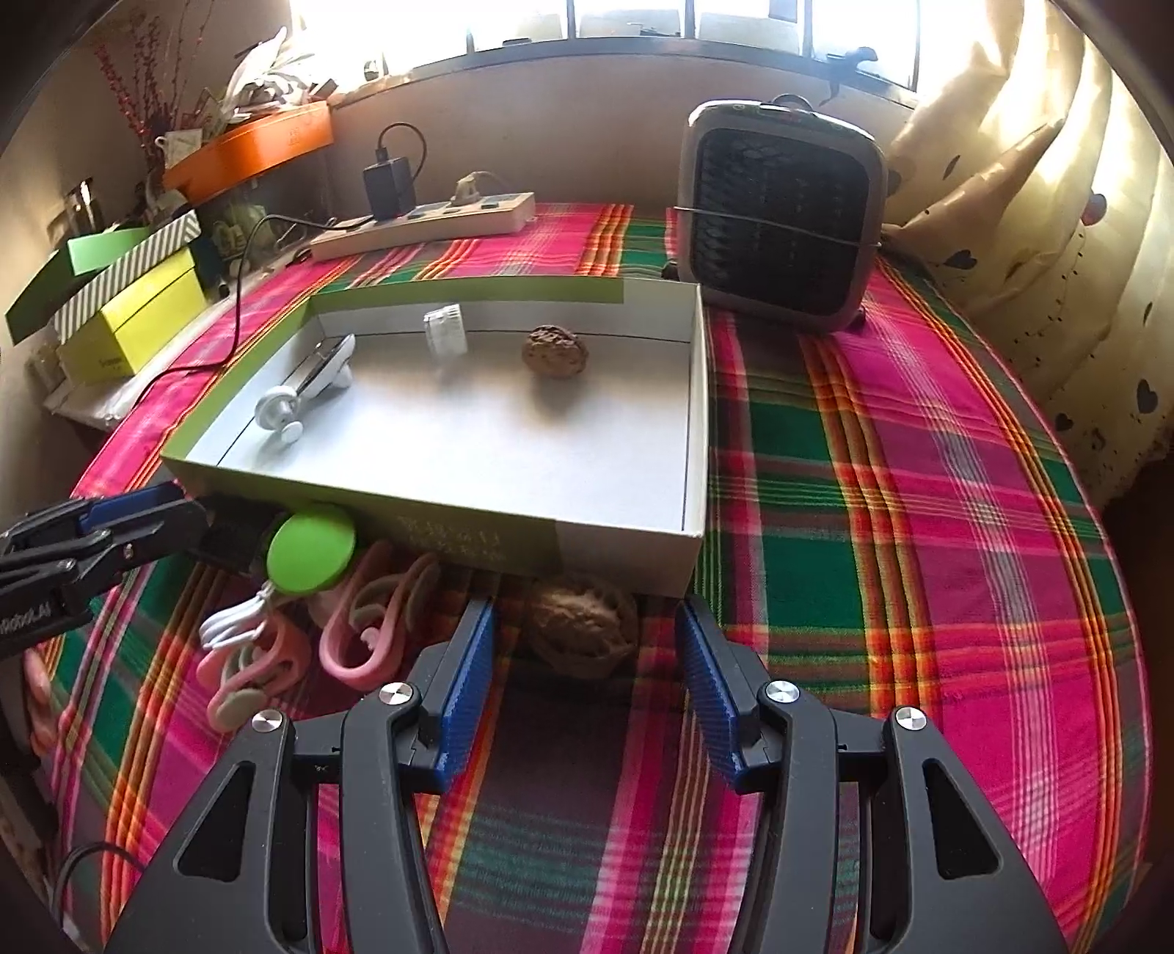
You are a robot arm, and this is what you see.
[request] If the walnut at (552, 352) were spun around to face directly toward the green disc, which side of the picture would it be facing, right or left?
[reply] Left.
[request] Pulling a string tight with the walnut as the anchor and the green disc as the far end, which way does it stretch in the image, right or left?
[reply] Left.
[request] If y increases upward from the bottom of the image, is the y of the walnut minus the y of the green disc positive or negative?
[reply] Positive.
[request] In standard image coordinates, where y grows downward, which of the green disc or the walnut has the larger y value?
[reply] The green disc.
